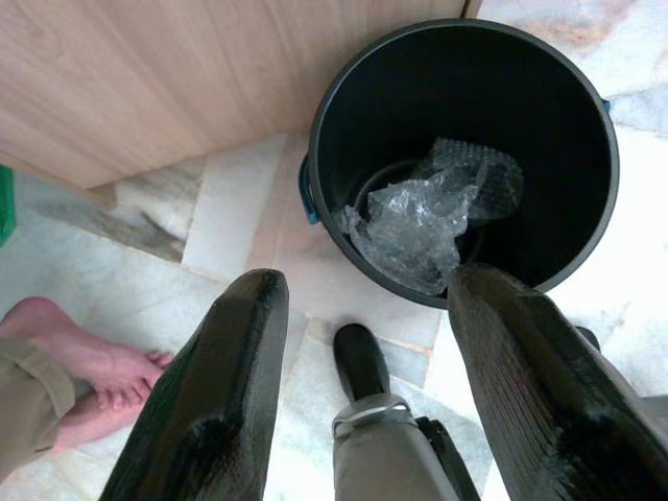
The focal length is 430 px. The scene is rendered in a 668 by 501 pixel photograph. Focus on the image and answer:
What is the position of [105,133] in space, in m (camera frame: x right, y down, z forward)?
(-0.275, -0.139, 0.498)

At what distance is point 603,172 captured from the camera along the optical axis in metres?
0.402

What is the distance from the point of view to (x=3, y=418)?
0.435m

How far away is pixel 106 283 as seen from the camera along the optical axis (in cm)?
70.5

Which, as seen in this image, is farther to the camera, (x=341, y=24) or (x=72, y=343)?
(x=72, y=343)

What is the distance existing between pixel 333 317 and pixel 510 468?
59.0 cm

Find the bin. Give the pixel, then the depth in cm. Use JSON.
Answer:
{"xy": [599, 126], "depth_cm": 40.2}

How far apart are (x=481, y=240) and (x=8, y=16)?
550 mm

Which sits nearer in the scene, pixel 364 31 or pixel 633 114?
pixel 364 31

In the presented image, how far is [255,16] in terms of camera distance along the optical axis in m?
0.380

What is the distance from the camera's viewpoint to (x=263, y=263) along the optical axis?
27.00 inches

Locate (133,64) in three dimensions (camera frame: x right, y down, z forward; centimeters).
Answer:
(-19.3, -17.5, 39.5)

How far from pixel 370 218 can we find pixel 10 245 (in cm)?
62.7

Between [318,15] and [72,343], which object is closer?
[318,15]

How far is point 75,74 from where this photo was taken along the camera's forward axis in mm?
387

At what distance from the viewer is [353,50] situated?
1.556ft

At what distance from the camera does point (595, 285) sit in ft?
2.080

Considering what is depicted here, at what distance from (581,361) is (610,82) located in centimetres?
80.5
